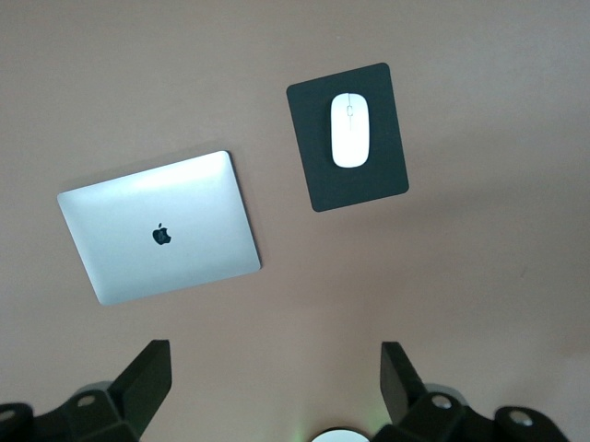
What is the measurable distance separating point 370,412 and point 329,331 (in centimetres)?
19.6

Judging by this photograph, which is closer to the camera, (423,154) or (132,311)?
(423,154)

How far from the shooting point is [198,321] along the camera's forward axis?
0.654 meters

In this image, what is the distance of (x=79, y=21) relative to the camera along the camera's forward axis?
0.543m

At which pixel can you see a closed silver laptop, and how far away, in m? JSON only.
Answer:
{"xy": [162, 228], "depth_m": 0.609}

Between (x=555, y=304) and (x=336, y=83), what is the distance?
0.550 m

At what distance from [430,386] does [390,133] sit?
0.481m

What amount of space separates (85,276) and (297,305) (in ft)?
1.260

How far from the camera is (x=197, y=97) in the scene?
56.6 centimetres

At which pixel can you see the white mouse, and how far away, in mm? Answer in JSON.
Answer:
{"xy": [349, 129], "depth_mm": 546}

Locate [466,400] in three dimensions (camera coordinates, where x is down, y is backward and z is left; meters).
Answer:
(0.339, -0.686, -0.325)

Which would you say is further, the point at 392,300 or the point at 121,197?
the point at 392,300

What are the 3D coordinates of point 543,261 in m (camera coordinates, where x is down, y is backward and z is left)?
(0.065, -0.620, -0.430)

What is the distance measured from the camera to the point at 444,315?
645 millimetres

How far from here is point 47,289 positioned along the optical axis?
2.110 feet

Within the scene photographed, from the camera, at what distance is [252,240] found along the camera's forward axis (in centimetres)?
61.1

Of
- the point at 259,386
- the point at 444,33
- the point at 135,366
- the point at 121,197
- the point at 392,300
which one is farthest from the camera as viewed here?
the point at 259,386

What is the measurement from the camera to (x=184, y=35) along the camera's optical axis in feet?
1.790

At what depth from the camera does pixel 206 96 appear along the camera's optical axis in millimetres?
565
